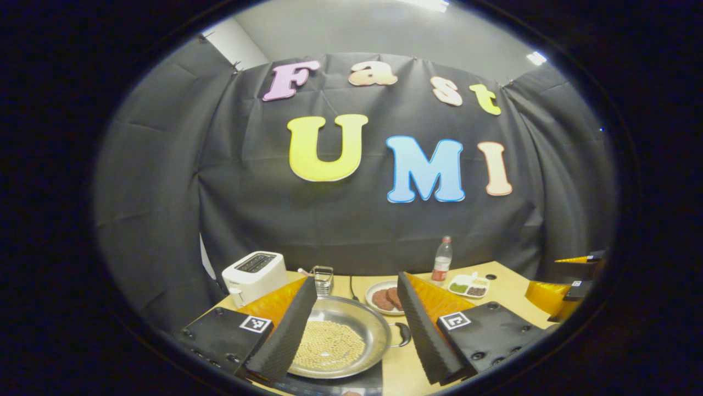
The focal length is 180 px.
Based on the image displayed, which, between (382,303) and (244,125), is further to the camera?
(244,125)

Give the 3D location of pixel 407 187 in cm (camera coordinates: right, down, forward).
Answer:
(22.5, -5.8, 68.2)

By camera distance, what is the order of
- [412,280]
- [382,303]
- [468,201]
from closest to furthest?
[412,280], [382,303], [468,201]

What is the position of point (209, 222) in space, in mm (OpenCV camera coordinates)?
(-715, 125, 660)

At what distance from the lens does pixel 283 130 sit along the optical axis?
2.236 ft

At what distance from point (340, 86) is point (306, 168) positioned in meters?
0.503

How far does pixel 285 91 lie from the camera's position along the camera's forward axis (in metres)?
0.696

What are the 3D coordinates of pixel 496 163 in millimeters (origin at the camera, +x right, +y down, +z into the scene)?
(748, -220, 664)

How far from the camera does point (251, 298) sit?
342 millimetres

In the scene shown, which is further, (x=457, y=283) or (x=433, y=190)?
(x=433, y=190)

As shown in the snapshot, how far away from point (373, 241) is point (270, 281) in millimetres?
429

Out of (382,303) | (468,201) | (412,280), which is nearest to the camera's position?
(412,280)

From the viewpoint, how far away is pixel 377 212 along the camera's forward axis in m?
0.683

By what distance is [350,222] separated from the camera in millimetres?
685

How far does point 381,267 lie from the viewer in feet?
2.295

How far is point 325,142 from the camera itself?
0.689 m

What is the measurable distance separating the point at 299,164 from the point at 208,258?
77.2cm

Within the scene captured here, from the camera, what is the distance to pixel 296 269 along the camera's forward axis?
2.313ft

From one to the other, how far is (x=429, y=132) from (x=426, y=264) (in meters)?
0.680

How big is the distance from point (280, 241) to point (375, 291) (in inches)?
17.68

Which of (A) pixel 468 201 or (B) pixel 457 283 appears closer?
(B) pixel 457 283

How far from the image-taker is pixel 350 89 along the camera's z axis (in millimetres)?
690

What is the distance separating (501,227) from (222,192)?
4.636ft
